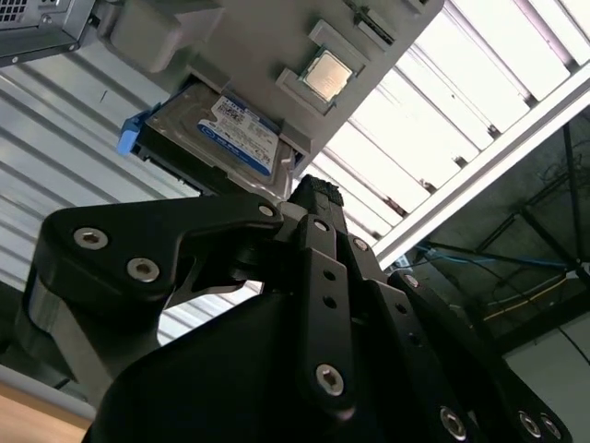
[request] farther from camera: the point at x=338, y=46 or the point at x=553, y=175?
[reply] The point at x=553, y=175
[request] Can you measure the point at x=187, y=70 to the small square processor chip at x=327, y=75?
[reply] 11.7 centimetres
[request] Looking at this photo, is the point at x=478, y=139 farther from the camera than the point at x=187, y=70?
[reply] Yes
